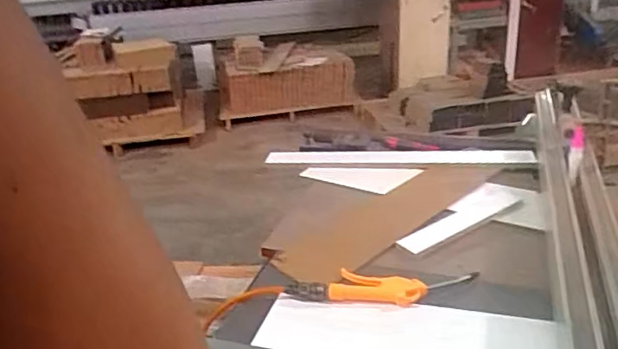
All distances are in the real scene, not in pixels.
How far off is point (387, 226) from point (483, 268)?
0.343 metres

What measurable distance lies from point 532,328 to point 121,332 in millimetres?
652

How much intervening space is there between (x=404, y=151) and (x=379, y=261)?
1.239ft

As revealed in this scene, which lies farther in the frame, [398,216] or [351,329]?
[398,216]

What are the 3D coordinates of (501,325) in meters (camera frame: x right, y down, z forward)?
(0.255, 0.199, 0.719)

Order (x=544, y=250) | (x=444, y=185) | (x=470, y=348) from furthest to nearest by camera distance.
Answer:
1. (x=444, y=185)
2. (x=544, y=250)
3. (x=470, y=348)

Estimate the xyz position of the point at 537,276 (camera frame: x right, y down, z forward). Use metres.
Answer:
(0.336, 0.150, 0.800)

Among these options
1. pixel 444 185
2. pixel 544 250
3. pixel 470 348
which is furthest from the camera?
pixel 444 185

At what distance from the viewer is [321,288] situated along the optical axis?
0.784 metres

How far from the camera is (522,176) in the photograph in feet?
3.734

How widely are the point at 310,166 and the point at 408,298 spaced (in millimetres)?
488

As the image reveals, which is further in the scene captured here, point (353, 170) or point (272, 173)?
point (272, 173)

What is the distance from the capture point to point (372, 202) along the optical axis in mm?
1153

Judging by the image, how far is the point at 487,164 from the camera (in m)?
1.168

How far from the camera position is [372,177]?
1.195 metres

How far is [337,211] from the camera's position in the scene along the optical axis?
1.202 m

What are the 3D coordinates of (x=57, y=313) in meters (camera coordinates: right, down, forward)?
(-0.081, 0.045, 0.176)

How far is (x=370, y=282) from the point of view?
803mm

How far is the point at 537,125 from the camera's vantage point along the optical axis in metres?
1.350

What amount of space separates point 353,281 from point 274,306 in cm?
12.3

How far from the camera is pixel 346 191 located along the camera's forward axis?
116.5 cm

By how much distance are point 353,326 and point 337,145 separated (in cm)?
60.2

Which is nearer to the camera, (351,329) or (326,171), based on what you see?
(351,329)
